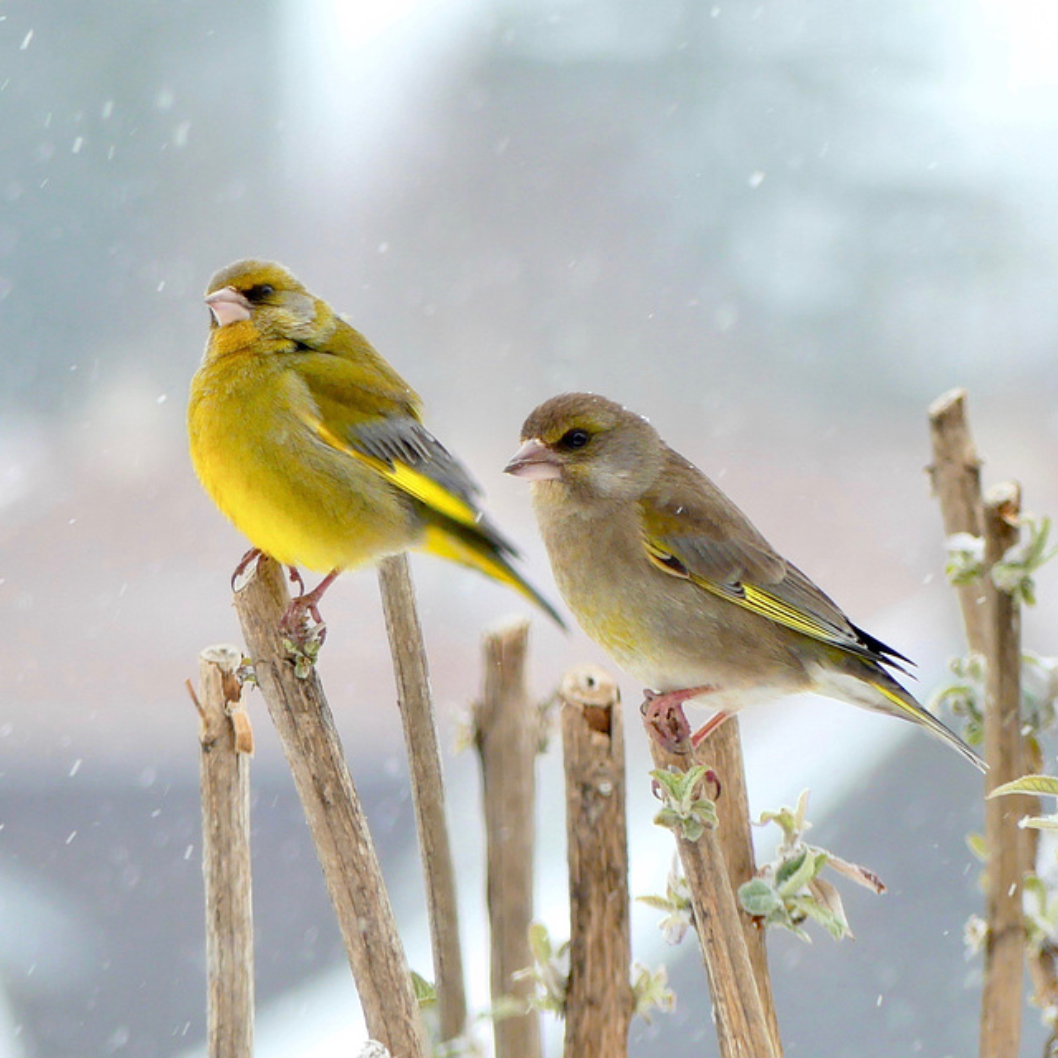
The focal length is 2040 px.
The yellow-green bird at (688, 576) measures 4.9 cm across.
Along its longest axis, the yellow-green bird at (688, 576) measures 14.5 cm.
